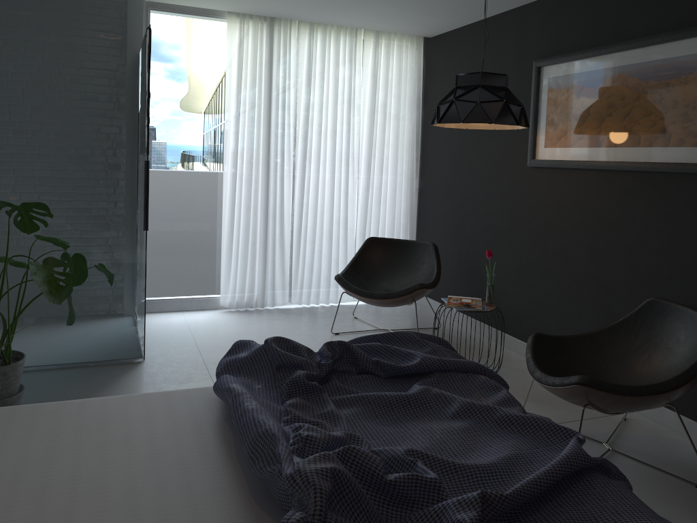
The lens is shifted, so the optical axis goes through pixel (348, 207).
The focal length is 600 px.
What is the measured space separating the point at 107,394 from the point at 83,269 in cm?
70

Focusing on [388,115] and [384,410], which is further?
[388,115]

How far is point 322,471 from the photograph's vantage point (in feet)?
4.07

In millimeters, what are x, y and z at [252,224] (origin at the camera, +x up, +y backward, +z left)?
(-142, -5174, 829)

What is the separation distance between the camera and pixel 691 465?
275cm

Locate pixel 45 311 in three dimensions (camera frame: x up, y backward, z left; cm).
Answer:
(-62, -359, 181)

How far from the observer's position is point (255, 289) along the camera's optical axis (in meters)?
5.23

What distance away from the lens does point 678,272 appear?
10.2 feet

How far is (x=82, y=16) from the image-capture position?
11.6ft

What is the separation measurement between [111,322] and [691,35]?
363 centimetres

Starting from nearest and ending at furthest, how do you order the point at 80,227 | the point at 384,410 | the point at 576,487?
the point at 576,487 → the point at 384,410 → the point at 80,227

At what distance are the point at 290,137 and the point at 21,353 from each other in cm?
280

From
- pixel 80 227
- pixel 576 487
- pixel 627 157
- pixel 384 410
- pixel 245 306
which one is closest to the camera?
pixel 576 487

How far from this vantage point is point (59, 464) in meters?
1.70

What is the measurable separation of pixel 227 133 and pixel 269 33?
0.91 meters

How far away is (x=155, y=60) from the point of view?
192 inches

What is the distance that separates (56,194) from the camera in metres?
3.56

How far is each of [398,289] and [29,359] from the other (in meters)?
2.61

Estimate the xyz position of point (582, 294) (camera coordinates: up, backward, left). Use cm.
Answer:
(-54, -372, -145)

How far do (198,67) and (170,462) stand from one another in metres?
3.85

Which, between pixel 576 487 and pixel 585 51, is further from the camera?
pixel 585 51

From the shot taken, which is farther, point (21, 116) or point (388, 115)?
point (388, 115)

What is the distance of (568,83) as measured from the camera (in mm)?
3842
